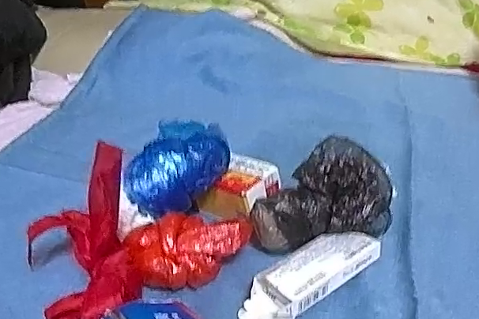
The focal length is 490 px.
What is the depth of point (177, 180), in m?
0.402
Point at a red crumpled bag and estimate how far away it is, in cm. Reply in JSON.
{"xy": [190, 252], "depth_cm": 36.0}
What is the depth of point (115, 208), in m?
0.320
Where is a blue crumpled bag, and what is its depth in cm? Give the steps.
Location: (178, 165)
Endpoints: (140, 213), (212, 123)
Size in pixels = √((212 - 140)² + (213 - 123)²) = 115 px
True size ≈ 10.1 cm
Depth = focal length · true size / size in pixels = 490 · 10.1 / 115 = 43.0 cm
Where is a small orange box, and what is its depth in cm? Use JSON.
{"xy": [245, 185], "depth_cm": 41.8}
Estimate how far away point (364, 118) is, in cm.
61.0
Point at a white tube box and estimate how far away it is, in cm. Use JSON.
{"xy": [312, 279], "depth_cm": 34.7}
